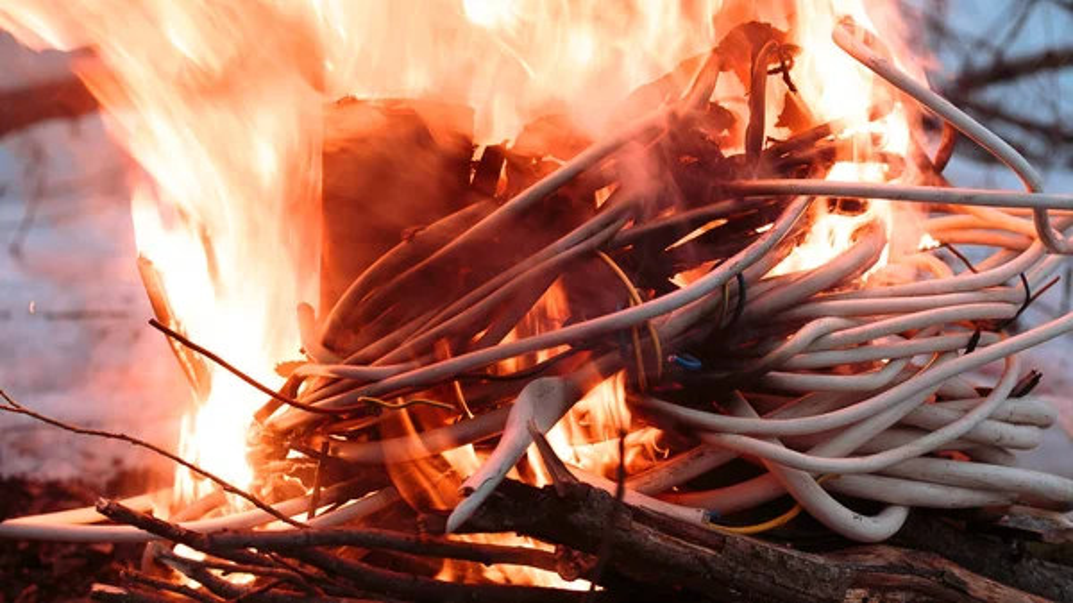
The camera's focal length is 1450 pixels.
Query: How far is the yellow wire @ <648, 322> from me, looking through this camera? In centimeters, please.
Result: roughly 83.4 centimetres
